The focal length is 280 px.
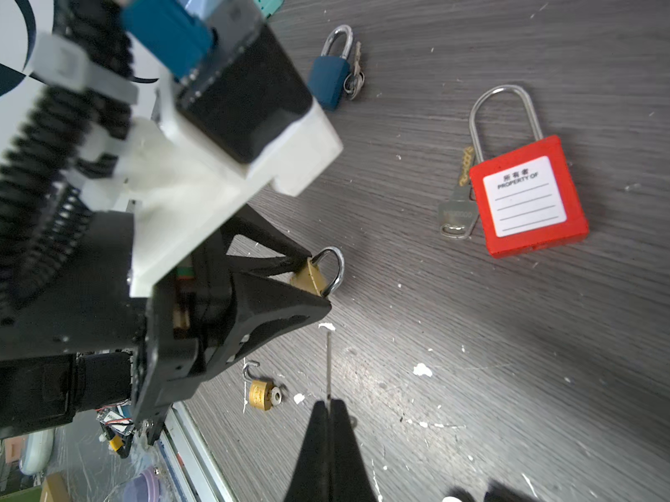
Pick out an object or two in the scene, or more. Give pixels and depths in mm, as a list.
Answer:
- red padlock (529, 199): 133 mm
- blue padlock (328, 82): 232 mm
- silver key (459, 205): 168 mm
- thin key (328, 364): 202 mm

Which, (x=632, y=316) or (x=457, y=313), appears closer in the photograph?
(x=632, y=316)

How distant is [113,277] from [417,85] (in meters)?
0.205

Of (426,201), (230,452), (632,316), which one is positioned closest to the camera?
(632,316)

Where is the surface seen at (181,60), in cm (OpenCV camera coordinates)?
(-3.7, -4.3, 6.7)

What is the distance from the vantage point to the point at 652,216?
12.3cm

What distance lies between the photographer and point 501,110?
164mm

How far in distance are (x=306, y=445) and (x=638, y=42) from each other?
0.210 metres

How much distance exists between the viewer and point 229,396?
273 mm

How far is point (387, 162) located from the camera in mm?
204

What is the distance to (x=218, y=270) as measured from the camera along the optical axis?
118 millimetres

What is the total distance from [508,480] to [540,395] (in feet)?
0.141

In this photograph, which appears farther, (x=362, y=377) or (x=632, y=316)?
(x=362, y=377)

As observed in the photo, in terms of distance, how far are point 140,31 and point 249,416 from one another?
0.879 ft

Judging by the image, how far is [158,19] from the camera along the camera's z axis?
0.063 meters

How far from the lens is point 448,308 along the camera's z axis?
0.166 meters

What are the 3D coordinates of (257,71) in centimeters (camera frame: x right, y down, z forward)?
(-1.9, -4.2, 7.0)

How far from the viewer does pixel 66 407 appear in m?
0.306
